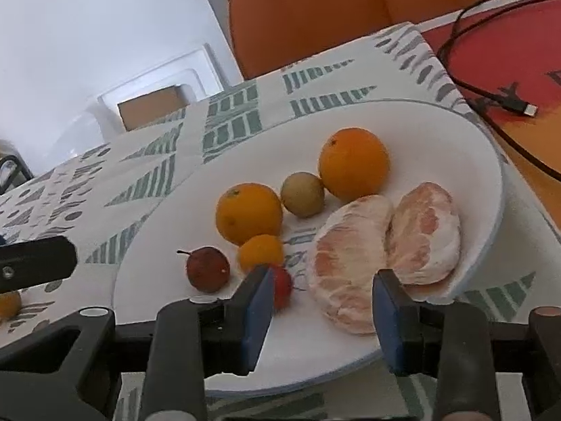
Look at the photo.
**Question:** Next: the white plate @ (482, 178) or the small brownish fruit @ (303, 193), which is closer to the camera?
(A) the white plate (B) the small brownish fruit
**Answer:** A

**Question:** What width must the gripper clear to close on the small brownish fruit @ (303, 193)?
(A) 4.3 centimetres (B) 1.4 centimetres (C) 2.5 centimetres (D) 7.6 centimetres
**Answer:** C

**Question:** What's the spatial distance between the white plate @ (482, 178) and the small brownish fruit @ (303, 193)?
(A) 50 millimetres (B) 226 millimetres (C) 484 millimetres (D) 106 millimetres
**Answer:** D

